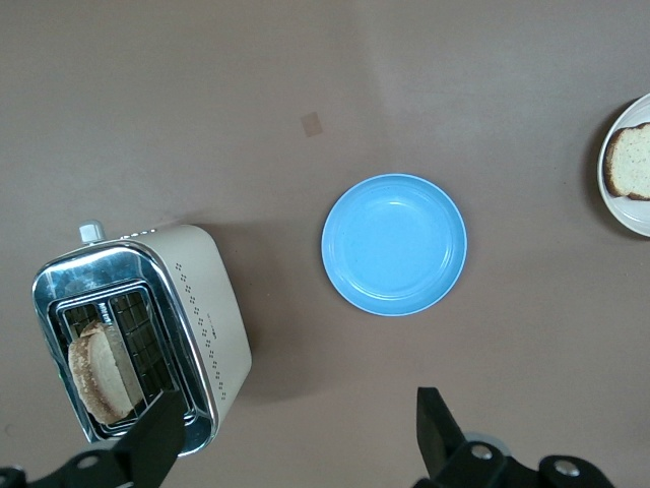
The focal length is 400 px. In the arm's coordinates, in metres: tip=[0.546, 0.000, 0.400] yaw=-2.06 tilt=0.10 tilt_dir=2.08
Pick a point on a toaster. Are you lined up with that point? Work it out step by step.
Toaster: at (194, 306)
Spot straight below the gripper: (336, 243)
Gap right in the picture ~ -0.153 m
Gap up in the picture ~ -0.046 m
Picture right, in the arm's axes = (cos(yaw), sin(yaw)) = (cos(-2.06), sin(-2.06)) = (-0.470, -0.883)
Picture up, in the arm's axes = (-sin(yaw), cos(yaw)) = (0.883, -0.470)
Move = gap right * picture right + gap up * picture up = -0.153 * (-0.470, -0.883) + (-0.046) * (0.883, -0.470) = (0.031, 0.157) m
Goal = tip + move = (0.546, 0.000) + (0.031, 0.157) = (0.577, 0.157) m
Length of the move = sqrt(0.031**2 + 0.157**2) = 0.160 m
Lined up (within 0.02 m)? 0.160 >= 0.02, so no
